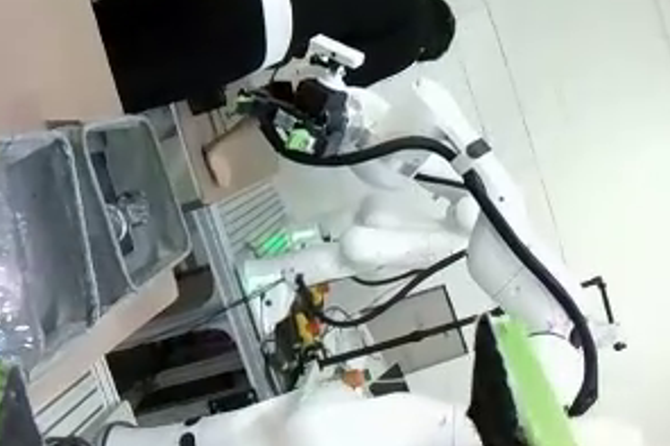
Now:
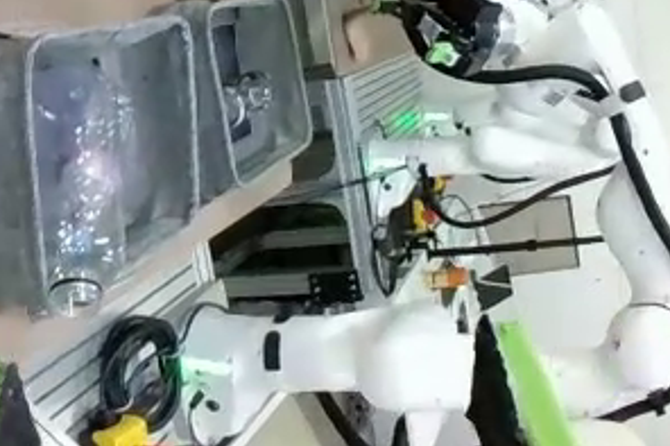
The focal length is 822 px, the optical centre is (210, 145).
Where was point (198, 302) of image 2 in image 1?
[108, 422]
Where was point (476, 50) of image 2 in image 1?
[330, 134]
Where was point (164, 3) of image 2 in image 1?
[39, 132]
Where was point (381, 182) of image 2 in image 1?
[262, 298]
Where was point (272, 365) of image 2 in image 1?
out of view
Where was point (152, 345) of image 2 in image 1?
out of view
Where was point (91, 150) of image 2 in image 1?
out of view
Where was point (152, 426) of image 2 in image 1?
out of view
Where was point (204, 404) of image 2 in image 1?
out of view
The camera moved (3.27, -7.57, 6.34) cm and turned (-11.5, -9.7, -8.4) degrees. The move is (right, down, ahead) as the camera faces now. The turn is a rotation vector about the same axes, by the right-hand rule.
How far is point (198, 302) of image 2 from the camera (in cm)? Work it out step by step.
In image 1: (108, 422)
Lens distortion: too large to triangulate
Estimated depth ~ 126.7 cm
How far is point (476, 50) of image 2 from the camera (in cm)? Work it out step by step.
In image 1: (330, 134)
Lens distortion: too large to triangulate
Estimated depth ~ 97.2 cm
